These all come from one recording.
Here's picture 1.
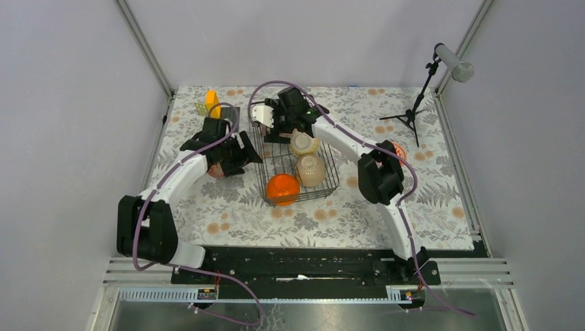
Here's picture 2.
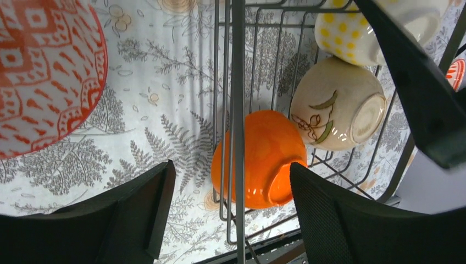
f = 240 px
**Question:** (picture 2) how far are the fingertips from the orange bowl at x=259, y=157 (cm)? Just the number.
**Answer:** 7.2

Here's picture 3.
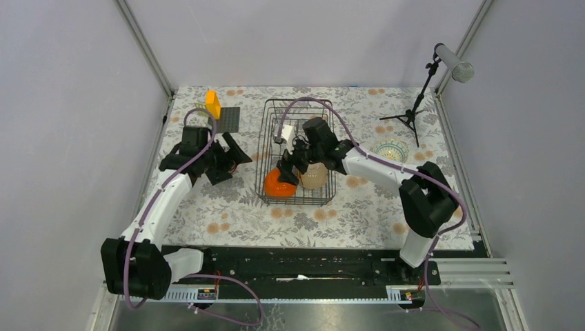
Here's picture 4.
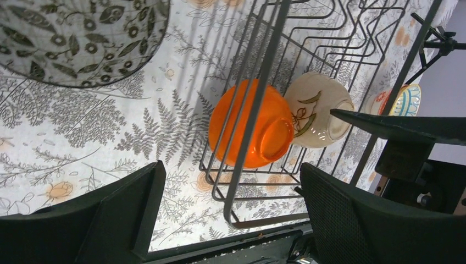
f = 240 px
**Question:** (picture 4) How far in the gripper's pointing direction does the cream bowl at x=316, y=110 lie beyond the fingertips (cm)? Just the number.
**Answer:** 14.3

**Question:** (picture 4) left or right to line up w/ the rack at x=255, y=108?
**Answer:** right

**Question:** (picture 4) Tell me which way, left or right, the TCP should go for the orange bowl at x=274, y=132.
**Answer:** right

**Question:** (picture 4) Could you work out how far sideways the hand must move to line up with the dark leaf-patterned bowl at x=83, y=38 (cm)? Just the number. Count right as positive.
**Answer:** -11.3

